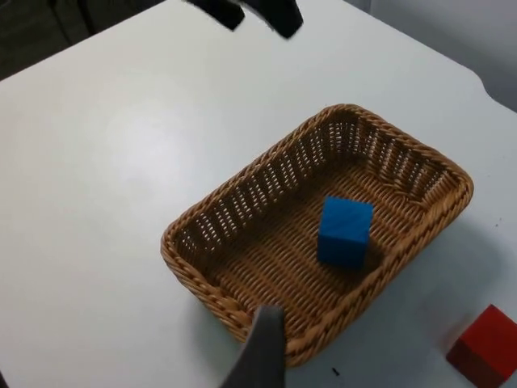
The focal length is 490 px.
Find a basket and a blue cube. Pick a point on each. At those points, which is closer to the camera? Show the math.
Basket: at (235, 217), depth ≈ 55.2 cm
Blue cube: at (346, 233), depth ≈ 49.1 cm
Comparison: 49.1 < 55.2
Closer to the camera: blue cube
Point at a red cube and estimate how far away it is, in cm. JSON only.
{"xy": [485, 347], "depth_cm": 43.0}
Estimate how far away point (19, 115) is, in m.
0.716
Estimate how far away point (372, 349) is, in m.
0.485
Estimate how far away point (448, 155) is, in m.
0.631
